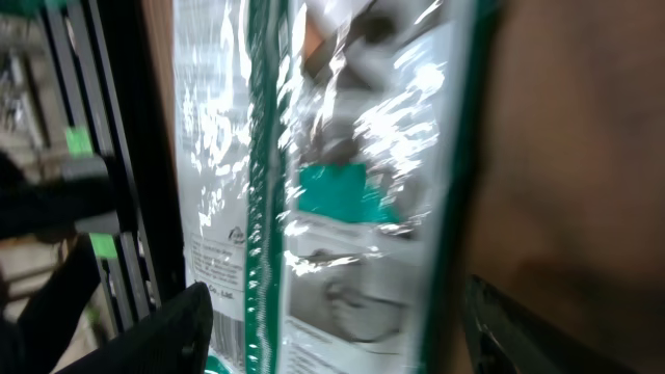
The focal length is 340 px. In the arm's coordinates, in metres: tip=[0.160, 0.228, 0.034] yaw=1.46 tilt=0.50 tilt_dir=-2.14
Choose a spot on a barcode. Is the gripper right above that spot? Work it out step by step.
Barcode: at (227, 342)
Where the gripper would land: (379, 250)
Gap right in the picture ≈ -0.090 m
Gap up in the picture ≈ -0.074 m
Picture right, in the arm's axes = (cos(yaw), sin(yaw)) = (cos(1.46), sin(1.46)) = (0.111, 0.994)
Picture up, in the arm's axes = (-sin(yaw), cos(yaw)) = (-0.994, 0.111)
Move = gap right × picture right + gap up × picture up = -0.090 × (0.111, 0.994) + (-0.074) × (-0.994, 0.111) = (0.064, -0.098) m
New position = tip + move = (0.160, 0.228) + (0.064, -0.098) = (0.224, 0.130) m
Length of the move = √(0.064² + (-0.098)²) = 0.117 m
Lined up (within 0.02 m)? 0.117 ≥ 0.02, so no
